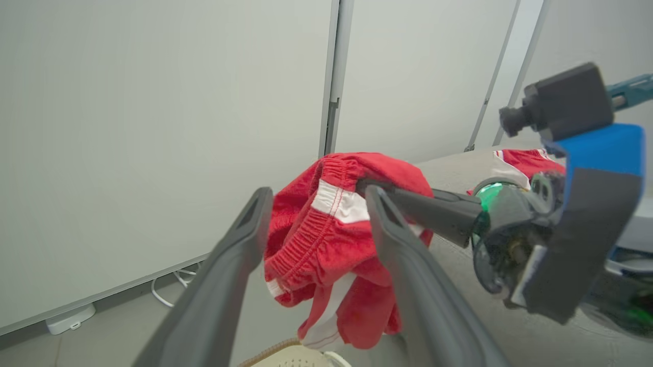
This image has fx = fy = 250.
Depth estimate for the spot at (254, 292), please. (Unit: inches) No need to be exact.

about 27in

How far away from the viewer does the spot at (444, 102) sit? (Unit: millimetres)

about 1140mm

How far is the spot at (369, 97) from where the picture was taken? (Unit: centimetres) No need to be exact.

about 86cm

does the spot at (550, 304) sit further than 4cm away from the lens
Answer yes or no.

yes

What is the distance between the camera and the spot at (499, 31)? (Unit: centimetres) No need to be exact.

about 115cm

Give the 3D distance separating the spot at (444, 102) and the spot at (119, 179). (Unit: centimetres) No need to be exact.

about 121cm

